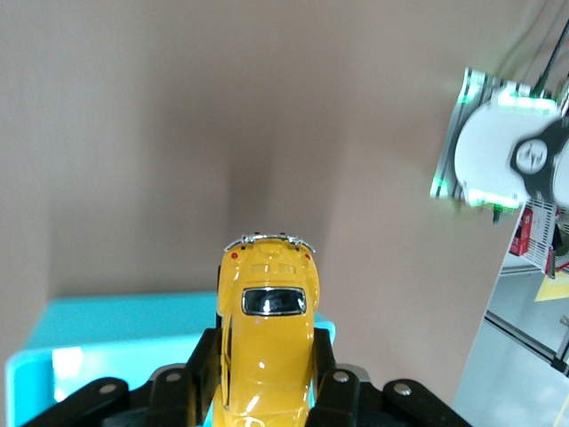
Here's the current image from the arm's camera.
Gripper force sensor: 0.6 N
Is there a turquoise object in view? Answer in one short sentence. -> Yes, there is a turquoise object in view.
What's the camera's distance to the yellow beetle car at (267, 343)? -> ~14 centimetres.
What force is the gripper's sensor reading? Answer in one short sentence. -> The gripper's force sensor reads 0.6 N.
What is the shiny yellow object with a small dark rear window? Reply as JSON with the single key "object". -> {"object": "toy car"}
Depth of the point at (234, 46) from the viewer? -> ~35 centimetres.
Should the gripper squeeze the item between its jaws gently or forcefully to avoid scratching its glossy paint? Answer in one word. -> Gently
